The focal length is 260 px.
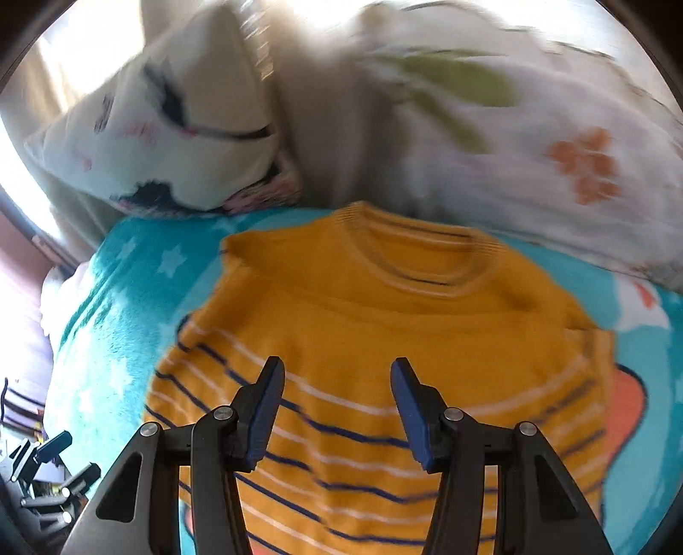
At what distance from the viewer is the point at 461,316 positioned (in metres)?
0.186

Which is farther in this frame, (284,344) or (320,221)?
(320,221)

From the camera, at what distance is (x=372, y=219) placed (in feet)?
0.823

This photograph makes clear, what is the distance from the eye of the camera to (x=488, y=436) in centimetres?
6.3

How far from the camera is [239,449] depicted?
0.203ft

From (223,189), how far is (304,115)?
115mm

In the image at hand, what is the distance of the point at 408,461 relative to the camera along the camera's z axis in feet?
0.459

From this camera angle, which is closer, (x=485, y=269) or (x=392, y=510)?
(x=392, y=510)

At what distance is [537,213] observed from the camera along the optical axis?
0.184m

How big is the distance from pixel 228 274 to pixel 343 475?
7.00 inches

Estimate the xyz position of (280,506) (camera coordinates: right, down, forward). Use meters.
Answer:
(-0.043, 0.163, 0.149)

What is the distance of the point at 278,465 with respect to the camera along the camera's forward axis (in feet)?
0.501

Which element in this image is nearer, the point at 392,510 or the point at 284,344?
the point at 392,510

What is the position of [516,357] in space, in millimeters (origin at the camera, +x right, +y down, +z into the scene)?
(136, 49, 160)

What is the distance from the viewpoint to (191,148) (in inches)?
6.79

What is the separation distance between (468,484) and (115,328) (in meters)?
0.414

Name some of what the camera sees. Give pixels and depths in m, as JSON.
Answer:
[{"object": "floral pillow", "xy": [534, 141], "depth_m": 0.125}, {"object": "small yellow sweater", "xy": [384, 342], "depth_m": 0.182}]

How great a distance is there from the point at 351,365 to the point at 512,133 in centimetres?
20.5
